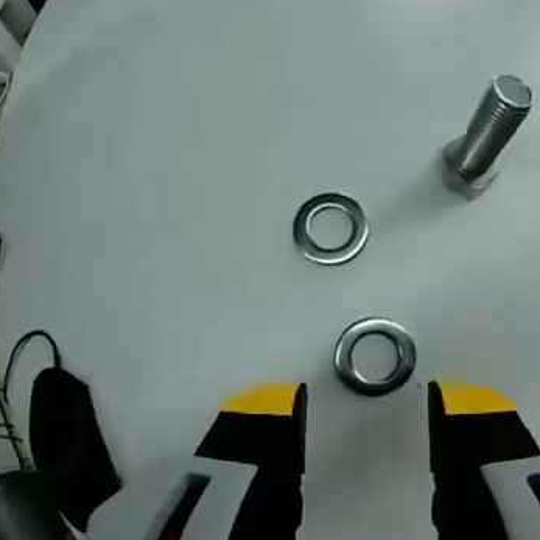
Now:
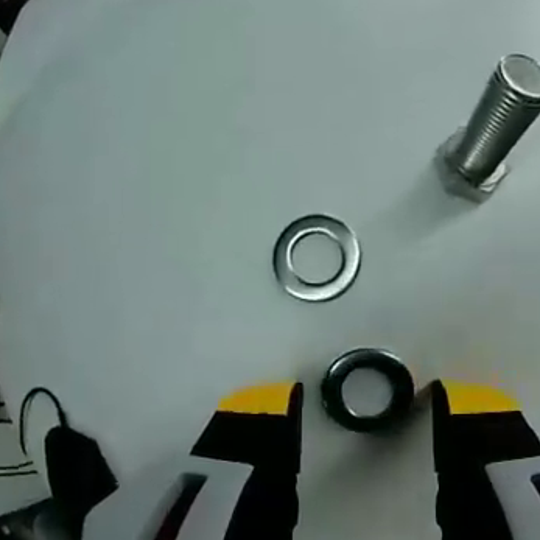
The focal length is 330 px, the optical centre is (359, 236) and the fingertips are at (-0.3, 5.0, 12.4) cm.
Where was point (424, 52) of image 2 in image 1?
[437, 71]
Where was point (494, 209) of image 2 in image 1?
[484, 207]
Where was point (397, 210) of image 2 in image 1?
[402, 196]
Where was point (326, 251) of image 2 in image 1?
[339, 222]
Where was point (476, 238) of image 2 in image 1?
[468, 232]
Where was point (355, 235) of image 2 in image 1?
[365, 214]
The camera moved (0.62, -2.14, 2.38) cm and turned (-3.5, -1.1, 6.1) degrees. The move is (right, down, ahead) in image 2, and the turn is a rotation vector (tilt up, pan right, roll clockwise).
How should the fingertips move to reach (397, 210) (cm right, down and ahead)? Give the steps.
Same point in image 1: (402, 196)
Lens distortion: small
With the camera's turn undone = (402, 196) rotated by (3.5, 1.1, -6.1) degrees = (403, 171)
Shift in y = 171 - 210 = -39 px
Pixels from centre = 171 - 236 = -65 px
Depth = (focal length · move down - pixels from centre · move ahead) / shift = (330 · (-2.14) - (-65) · 2.38) / (-39) = (-706.2 - (-154.7)) / (-39) = -551.5 / (-39) = 14.1 cm
Right of the camera = (x - centre x) · depth / focal length = (397 - 359) · 14.1 / 330 = 1.6 cm
Down from the camera = (y - centre y) · depth / focal length = (210 - 236) · 14.1 / 330 = -1.1 cm
From the fingertips = (right, down, depth) - fingertips = (1.6, -1.1, 14.1) - (-0.3, 5.0, 12.4) = (1.9, -6.1, 1.7) cm
Between the fingers? no
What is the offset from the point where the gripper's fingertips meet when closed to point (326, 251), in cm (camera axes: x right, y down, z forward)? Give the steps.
Same point in image 1: (339, 222)
Lens distortion: small
With the camera's turn undone = (339, 222) rotated by (3.5, 1.1, -6.1) degrees = (343, 204)
Shift in y = 204 - 251 = -47 px
Pixels from centre = 204 - 236 = -32 px
Depth = (focal length · move down - pixels from centre · move ahead) / shift = (330 · (-2.14) - (-32) · 2.38) / (-47) = (-706.2 - (-76.16)) / (-47) = -630.04 / (-47) = 13.4 cm
Right of the camera = (x - centre x) · depth / focal length = (326 - 359) · 13.4 / 330 = -1.3 cm
Down from the camera = (y - centre y) · depth / focal length = (251 - 236) · 13.4 / 330 = 0.6 cm
From the fingertips = (right, down, depth) - fingertips = (-1.3, 0.6, 13.4) - (-0.3, 5.0, 12.4) = (-1.0, -4.4, 1.0) cm
Between the fingers? no
